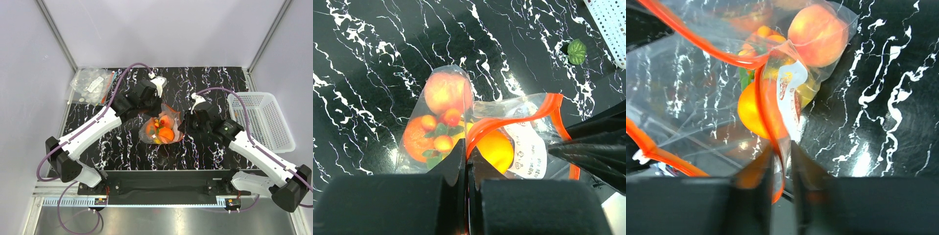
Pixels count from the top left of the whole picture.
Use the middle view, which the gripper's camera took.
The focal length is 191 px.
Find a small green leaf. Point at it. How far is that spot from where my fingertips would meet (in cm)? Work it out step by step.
Where the fingertips would meet: at (467, 143), depth ≈ 14.9 cm
Small green leaf: at (577, 51), depth ≈ 41.3 cm
Ahead = object depth − fingertip depth = 41.3 − 14.9 = 26.4 cm
Right of the fingertips ≈ 23.7 cm
Down from the fingertips ≈ -16.7 cm
Total distance = √(ahead² + right² + down²) = √(26.4² + 23.7² + (-16.7)²) = 39.2 cm
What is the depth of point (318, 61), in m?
0.33
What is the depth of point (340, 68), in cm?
33.9
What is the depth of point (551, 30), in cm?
41.4
